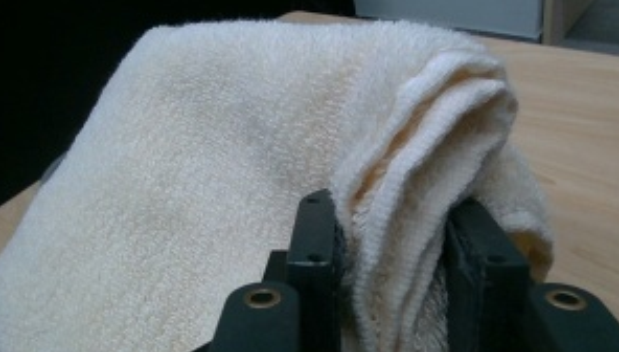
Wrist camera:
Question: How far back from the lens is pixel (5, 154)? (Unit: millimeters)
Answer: 991 millimeters

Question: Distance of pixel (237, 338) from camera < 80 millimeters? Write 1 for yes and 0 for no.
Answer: 1

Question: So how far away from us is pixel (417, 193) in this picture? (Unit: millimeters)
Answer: 84 millimeters

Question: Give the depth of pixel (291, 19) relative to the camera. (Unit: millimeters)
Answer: 702 millimeters

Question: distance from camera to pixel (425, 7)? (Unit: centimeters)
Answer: 159.6 centimeters

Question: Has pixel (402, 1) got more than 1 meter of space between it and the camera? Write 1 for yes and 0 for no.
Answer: 1

